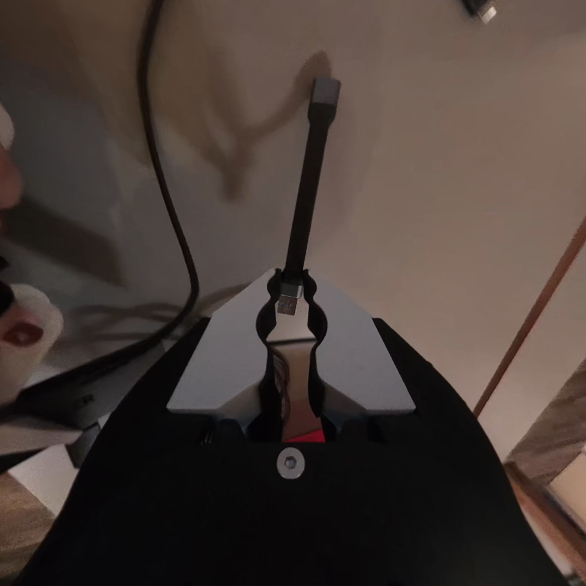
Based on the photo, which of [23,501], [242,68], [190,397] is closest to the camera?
[190,397]

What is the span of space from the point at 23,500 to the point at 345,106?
2.118m

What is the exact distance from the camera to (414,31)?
14.4 centimetres

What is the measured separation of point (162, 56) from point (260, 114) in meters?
0.054

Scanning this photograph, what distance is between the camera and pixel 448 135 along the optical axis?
17.7 cm

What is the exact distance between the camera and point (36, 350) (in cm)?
10.5

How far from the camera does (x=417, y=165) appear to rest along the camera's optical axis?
183 millimetres

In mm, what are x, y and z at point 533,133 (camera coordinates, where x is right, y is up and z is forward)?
(186, 123, 190)

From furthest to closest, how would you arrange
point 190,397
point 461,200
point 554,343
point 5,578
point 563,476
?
point 563,476
point 5,578
point 554,343
point 461,200
point 190,397

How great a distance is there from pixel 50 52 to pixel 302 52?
125 millimetres

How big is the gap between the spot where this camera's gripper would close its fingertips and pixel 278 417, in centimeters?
21.3

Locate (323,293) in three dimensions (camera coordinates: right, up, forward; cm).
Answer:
(1.4, 0.0, 11.0)

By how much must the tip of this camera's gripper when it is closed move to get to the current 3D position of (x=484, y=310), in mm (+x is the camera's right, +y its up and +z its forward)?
(218, -33, 126)

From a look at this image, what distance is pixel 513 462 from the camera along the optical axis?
269.3 centimetres

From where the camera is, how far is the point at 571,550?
2.107 metres

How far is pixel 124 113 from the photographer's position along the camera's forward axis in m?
0.134

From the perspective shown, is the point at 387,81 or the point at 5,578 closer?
the point at 387,81

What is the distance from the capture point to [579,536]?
2.166 meters

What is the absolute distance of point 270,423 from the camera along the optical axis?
297 mm

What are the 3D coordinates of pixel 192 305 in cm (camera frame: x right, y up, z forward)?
(-8.1, -1.0, 19.8)

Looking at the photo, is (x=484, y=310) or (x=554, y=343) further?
(x=554, y=343)

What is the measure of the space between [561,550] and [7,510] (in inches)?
161.45

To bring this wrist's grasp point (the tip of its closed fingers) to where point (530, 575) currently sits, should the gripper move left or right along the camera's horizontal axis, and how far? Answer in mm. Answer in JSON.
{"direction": "right", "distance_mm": 38}

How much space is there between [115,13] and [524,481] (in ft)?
13.158

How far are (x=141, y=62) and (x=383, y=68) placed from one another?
0.135 meters

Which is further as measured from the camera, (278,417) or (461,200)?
(278,417)

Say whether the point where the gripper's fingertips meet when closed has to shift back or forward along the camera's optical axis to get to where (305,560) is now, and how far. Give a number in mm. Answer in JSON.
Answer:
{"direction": "back", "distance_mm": 115}
